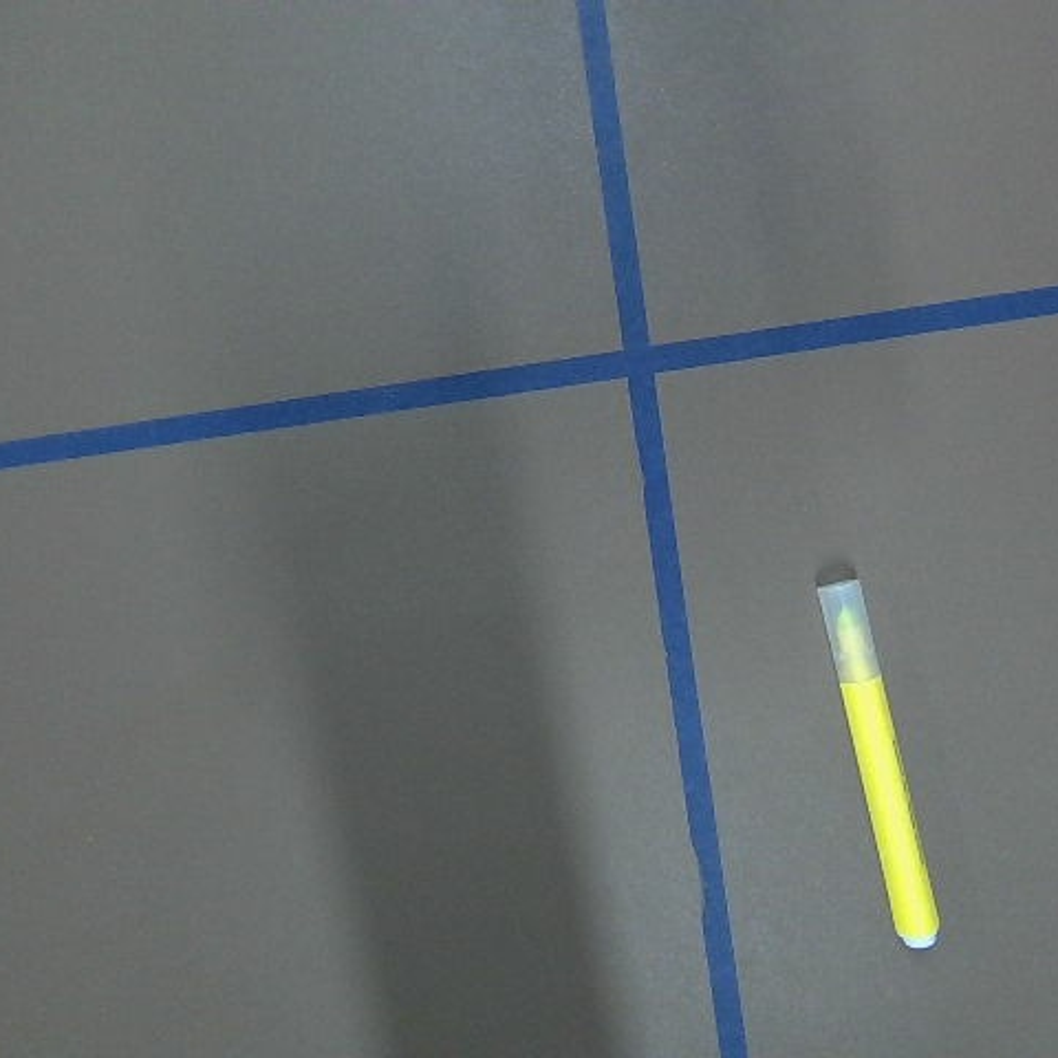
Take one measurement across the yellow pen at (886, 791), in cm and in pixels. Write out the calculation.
True size ≈ 13.5 cm
Edges: (837, 582), (923, 949)
Size in the image = sqrt((923 - 837)^2 + (949 - 582)^2) = 377 px
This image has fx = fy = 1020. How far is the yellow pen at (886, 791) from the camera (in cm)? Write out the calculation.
Depth = focal length * true size / size in the image = 1020 * 13.5 / 377 = 36.5 cm
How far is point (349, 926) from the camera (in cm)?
38.3
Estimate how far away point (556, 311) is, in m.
0.377
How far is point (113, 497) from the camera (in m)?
0.385
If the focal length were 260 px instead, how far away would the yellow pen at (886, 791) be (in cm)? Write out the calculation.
Depth = focal length * true size / size in the image = 260 * 13.5 / 377 = 9.3 cm
